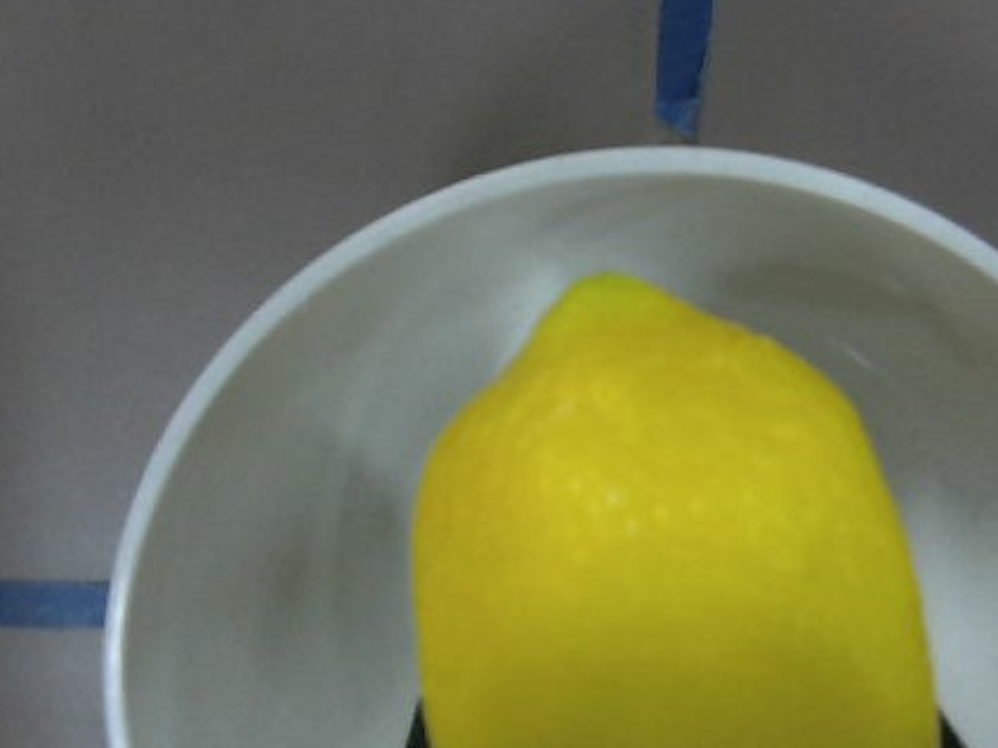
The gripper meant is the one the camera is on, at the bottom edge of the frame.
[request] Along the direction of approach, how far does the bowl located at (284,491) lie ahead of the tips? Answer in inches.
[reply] 0.8 inches
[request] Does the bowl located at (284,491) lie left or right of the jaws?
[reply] left
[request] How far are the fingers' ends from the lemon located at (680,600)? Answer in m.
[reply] 0.048 metres
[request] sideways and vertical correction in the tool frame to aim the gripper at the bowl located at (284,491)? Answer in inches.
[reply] left by 2.4 inches, up by 1.3 inches
